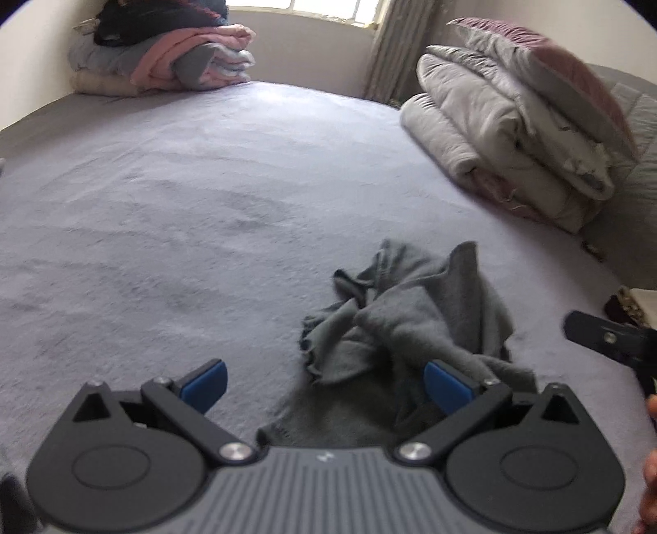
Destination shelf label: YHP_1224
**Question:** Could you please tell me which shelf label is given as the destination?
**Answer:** YHP_1224

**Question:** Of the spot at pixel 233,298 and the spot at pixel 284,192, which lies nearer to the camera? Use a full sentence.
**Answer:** In the depth comparison of the spot at pixel 233,298 and the spot at pixel 284,192, the closer one is the spot at pixel 233,298.

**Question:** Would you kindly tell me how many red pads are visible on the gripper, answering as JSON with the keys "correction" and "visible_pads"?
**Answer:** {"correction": "The pads are blue, not red.", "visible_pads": 2}

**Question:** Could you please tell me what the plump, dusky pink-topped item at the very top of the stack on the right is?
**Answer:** It looks like a pillow or cushion.

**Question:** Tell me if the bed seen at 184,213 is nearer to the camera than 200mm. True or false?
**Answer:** False.

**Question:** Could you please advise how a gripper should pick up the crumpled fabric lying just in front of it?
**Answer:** Please pinch a raised fold gently and lift slowly so that the soft fabric comes up without dragging on the surface beneath.

